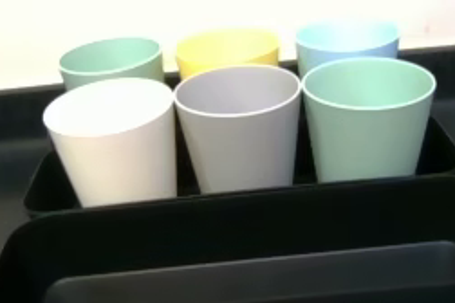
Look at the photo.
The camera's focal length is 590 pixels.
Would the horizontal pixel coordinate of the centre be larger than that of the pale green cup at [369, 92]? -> no
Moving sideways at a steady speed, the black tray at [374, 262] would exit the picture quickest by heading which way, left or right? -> right
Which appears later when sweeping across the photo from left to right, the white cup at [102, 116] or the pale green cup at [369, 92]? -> the pale green cup
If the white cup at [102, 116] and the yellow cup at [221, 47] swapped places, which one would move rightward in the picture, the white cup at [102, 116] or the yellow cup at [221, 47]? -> the white cup
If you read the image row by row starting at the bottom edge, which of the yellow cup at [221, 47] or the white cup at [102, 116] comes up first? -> the white cup
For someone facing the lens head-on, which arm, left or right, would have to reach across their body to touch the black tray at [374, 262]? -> right
